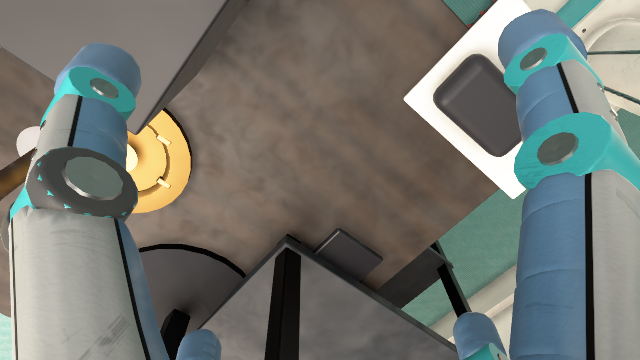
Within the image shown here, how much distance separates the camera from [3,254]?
465mm

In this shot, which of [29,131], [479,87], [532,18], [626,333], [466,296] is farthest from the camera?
[466,296]

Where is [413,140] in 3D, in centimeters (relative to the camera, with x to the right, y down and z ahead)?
(9.7, -4.1, 41.0)

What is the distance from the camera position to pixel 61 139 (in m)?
0.065

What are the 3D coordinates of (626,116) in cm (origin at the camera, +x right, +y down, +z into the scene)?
(93.8, -19.4, 120.9)

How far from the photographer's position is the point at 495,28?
35.4cm

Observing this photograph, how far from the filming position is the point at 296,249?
17.46 inches

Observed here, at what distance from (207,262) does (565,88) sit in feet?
1.470

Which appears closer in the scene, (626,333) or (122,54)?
(626,333)

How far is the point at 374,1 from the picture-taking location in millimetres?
345

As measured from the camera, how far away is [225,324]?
49.6 centimetres

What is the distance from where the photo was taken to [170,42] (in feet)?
0.704

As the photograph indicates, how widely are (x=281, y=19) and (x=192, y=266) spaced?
294 mm

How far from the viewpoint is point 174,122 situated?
38.5 centimetres

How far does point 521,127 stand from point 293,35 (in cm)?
31.3

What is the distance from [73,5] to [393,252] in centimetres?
39.4

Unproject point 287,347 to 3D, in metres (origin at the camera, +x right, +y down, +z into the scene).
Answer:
(-0.027, 0.140, 0.331)

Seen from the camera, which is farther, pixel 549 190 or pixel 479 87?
pixel 479 87

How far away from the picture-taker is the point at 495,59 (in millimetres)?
367

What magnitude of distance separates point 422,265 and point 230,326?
1.442ft

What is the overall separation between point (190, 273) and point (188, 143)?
0.164 meters

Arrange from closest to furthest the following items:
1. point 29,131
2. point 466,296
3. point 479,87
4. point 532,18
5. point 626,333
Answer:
point 626,333, point 532,18, point 479,87, point 29,131, point 466,296

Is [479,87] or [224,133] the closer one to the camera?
[479,87]
